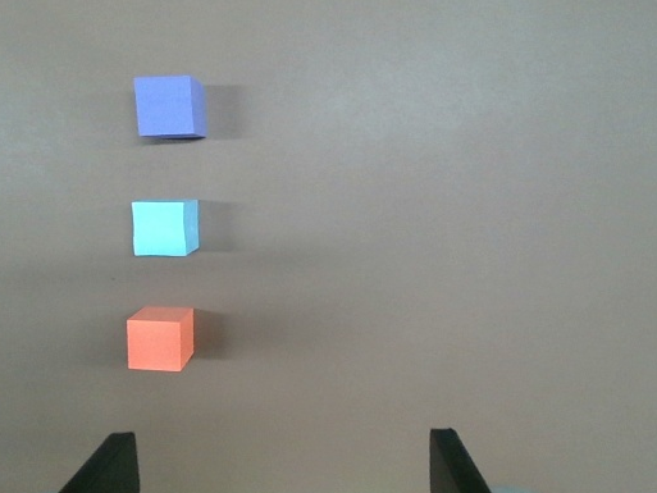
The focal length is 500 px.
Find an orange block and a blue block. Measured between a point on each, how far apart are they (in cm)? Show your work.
Orange block: pixel (158, 332), depth: about 57.2 cm
Blue block: pixel (169, 101), depth: about 52.2 cm
Difference across the image: about 25.3 cm
Depth difference = 57.2 - 52.2 = 5.0 cm
Distance = sqrt(difference across the image^2 + depth difference^2) = sqrt(25.3^2 + 5.0^2) = 25.8 cm
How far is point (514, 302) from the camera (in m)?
0.624
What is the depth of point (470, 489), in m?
0.115
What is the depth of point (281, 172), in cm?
59.7
